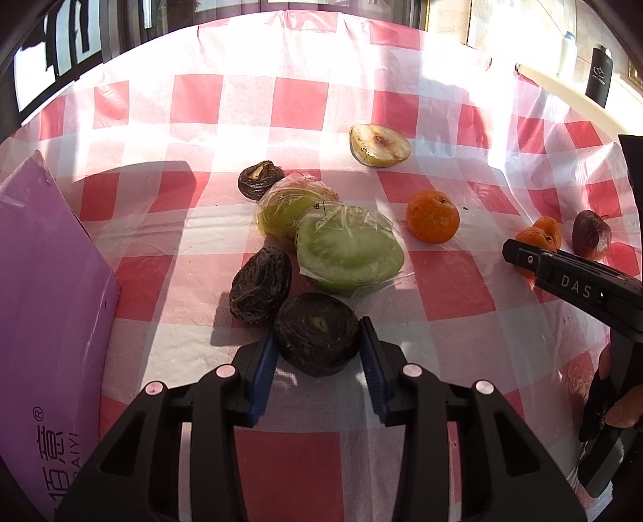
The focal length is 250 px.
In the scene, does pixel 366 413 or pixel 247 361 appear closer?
pixel 247 361

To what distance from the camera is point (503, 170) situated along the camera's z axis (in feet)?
0.818

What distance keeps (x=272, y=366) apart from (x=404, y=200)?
17.8 cm

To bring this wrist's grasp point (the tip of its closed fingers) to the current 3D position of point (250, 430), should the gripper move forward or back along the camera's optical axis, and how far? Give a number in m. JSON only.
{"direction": "back", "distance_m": 0.035}

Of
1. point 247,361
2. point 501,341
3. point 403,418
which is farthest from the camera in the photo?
point 501,341

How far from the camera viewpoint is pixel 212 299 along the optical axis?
0.462ft

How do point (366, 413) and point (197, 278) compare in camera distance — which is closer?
point (366, 413)

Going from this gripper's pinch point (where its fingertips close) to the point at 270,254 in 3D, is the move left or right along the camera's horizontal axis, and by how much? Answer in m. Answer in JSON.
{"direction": "left", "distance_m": 0.025}

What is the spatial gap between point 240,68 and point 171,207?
15.2cm

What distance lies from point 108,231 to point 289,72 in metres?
0.239

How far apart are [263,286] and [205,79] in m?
0.220

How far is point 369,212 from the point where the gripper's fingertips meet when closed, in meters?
0.073

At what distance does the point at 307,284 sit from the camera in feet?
0.490

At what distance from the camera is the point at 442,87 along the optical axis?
8.01 inches

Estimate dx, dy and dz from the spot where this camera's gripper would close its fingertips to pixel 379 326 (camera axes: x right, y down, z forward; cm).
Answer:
(3.3, 0.0, 0.2)

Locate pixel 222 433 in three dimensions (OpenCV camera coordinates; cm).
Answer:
(-2.5, 4.3, 4.8)

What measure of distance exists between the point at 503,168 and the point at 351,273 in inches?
11.76

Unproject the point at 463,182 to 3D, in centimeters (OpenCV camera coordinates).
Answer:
(16.4, -9.3, 23.9)

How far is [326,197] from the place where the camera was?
15.7cm

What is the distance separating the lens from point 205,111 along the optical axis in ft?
0.653

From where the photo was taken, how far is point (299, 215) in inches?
5.89

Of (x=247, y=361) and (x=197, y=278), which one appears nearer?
(x=247, y=361)

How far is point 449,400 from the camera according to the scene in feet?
0.209

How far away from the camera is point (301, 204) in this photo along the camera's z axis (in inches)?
5.91

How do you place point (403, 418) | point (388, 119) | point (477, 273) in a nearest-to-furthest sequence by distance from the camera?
point (403, 418)
point (477, 273)
point (388, 119)

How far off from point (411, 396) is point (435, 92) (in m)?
0.294

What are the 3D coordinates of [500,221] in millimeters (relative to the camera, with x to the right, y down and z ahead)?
(183, -43, 201)
